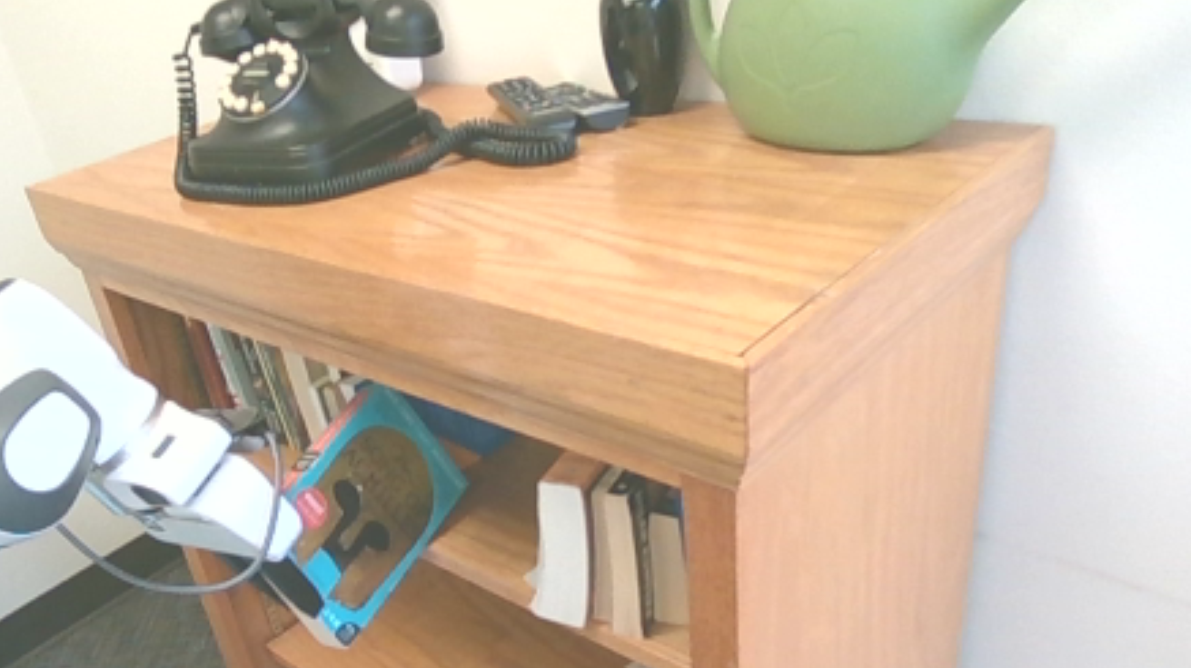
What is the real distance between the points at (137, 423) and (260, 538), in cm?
11.6
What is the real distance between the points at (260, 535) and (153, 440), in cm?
10.1
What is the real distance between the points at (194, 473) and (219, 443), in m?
0.03
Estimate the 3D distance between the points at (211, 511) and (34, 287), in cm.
18.8
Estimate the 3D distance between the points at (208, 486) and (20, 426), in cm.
13.2
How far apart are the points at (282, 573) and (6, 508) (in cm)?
24.6
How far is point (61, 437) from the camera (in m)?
0.68
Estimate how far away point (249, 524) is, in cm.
74.2
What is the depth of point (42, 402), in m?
0.67
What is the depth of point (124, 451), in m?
0.74
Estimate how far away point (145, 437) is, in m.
0.75
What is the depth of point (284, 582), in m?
0.85
